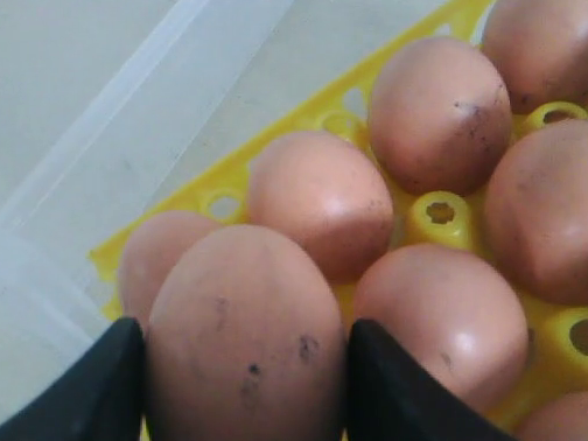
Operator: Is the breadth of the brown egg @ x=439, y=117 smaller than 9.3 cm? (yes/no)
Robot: Yes.
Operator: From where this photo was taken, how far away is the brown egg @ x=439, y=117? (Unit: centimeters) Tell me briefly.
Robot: About 16.2 cm.
